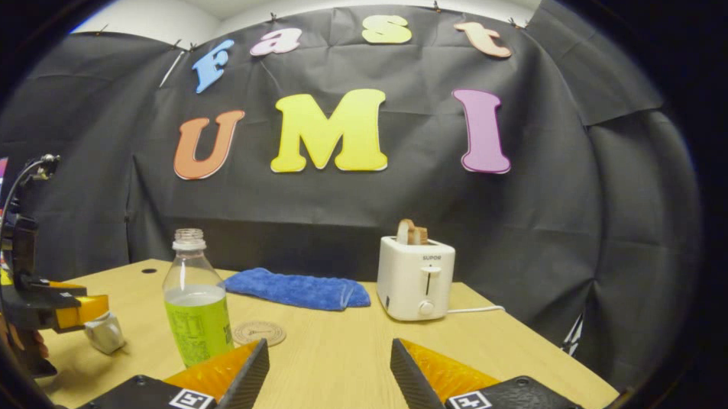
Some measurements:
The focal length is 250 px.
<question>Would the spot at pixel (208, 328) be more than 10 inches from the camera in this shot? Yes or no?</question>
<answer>No.</answer>
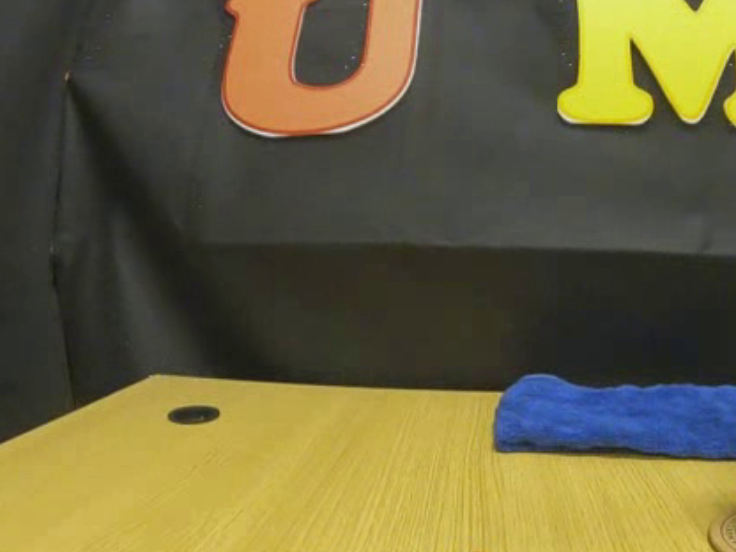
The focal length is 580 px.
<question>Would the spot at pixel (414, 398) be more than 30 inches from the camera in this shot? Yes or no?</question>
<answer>No.</answer>
